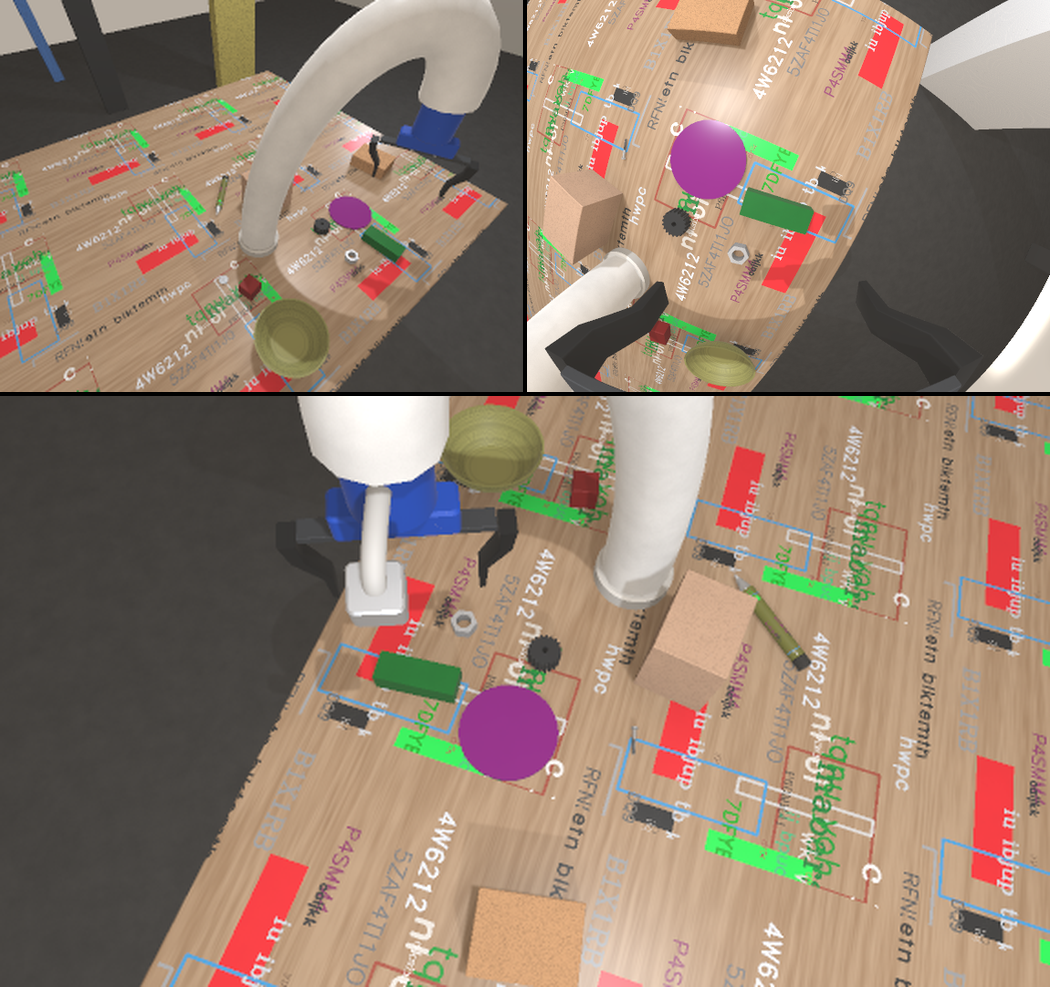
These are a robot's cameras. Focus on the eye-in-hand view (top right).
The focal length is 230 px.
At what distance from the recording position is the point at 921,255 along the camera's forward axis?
1356mm

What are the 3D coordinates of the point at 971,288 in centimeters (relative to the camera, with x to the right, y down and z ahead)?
(163.6, 82.8, 149.2)

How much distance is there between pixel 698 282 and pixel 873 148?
12.71 inches

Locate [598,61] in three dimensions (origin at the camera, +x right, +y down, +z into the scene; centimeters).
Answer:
(-30.5, -21.7, 23.7)

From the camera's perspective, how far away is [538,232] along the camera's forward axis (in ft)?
0.919

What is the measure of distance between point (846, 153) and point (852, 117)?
0.165 ft

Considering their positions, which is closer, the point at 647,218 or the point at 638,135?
the point at 638,135

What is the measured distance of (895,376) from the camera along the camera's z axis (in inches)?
64.55

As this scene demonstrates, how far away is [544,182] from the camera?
26.4 cm

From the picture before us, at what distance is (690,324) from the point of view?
1.096ft

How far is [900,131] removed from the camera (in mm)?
296

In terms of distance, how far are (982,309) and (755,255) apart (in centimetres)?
265.4

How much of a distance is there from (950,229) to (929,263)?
284mm

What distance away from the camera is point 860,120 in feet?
0.950

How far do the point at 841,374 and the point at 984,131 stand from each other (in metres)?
2.243

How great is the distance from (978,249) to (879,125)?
188.8 cm

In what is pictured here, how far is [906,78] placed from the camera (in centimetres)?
28.1

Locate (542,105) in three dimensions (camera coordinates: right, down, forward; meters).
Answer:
(-0.468, -0.171, 0.235)

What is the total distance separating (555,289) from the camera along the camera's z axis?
1.009ft
